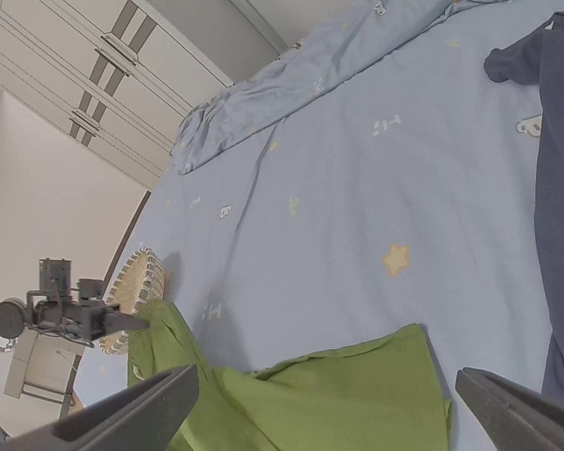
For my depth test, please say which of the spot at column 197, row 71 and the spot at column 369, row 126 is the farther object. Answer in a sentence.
It would be the spot at column 197, row 71.
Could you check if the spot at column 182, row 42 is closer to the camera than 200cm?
Yes.
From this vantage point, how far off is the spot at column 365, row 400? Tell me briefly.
22cm from the camera.
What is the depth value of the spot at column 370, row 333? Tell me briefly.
Depth: 26cm.
